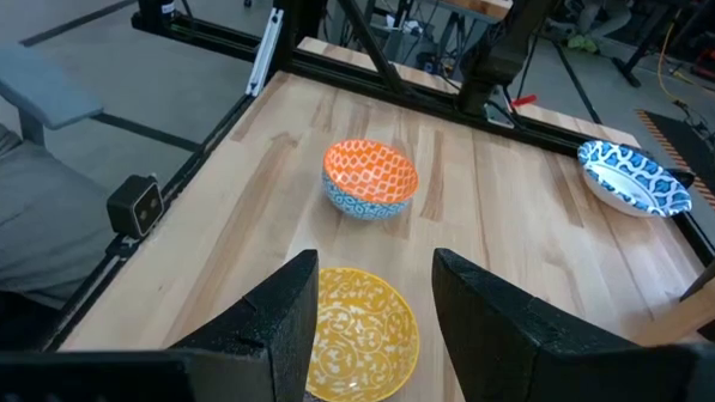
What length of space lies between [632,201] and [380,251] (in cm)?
42.2

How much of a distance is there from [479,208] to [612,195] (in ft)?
0.75

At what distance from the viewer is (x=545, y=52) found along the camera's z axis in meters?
4.35

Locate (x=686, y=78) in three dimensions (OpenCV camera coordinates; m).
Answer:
(3.846, -1.433, 4.605)

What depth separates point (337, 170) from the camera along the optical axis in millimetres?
516

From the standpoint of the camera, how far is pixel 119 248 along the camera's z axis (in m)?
0.38

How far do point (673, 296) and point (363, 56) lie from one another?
68.3cm

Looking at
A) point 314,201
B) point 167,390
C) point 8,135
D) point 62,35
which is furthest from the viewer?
point 62,35

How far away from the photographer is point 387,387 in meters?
0.32

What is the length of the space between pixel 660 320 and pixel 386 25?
3075mm

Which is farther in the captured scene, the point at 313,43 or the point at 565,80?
the point at 565,80

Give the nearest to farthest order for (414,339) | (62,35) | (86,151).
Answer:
(414,339) < (86,151) < (62,35)

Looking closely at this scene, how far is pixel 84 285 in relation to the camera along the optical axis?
0.34 metres

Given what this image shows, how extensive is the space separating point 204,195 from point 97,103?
0.38 m

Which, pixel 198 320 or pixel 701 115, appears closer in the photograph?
pixel 198 320

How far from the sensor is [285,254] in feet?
1.39

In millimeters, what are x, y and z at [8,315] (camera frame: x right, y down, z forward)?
(-575, 189, 616)

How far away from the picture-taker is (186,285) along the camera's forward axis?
367 millimetres

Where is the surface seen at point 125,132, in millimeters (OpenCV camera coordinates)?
(-1096, -325, 1796)

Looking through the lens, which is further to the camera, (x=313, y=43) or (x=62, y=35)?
(x=62, y=35)

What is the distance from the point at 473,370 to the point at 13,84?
83.4 cm

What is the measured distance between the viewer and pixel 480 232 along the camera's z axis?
0.53 metres

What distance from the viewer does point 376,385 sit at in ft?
1.07
